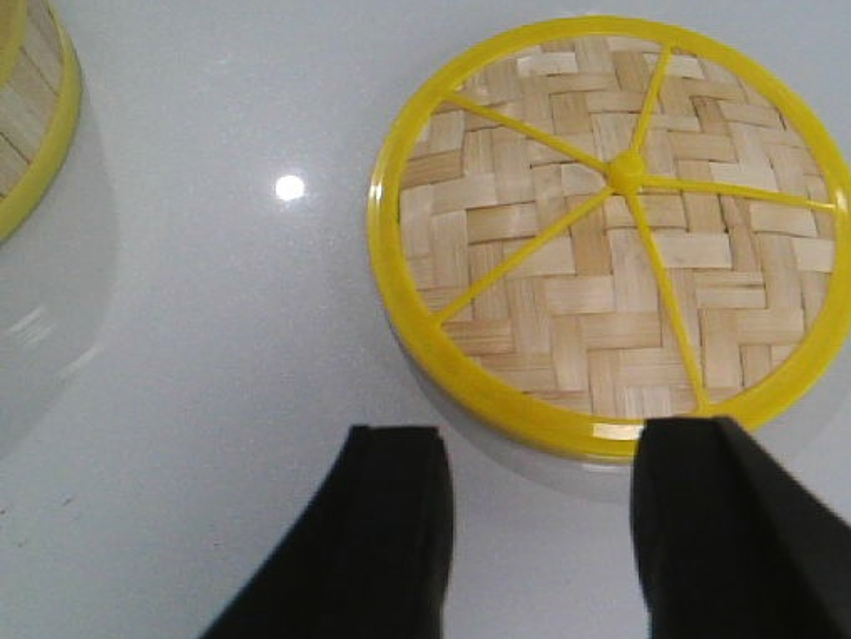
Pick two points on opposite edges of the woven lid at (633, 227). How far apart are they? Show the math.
True size ≈ 21.8 cm
Opposite edges: (382, 288), (849, 175)
Size in the image = √((849 − 382)² + (288 − 175)²) = 480 px
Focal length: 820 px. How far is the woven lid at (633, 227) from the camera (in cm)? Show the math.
Distance from the camera = focal length × true size ÷ size in the image = 820 × 21.8 ÷ 480 = 37.2 cm
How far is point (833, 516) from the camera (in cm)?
8.6
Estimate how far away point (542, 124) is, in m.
0.371
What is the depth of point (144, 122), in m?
0.396
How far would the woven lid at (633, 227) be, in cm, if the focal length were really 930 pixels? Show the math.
Distance from the camera = focal length × true size ÷ size in the image = 930 × 21.8 ÷ 480 = 42.2 cm
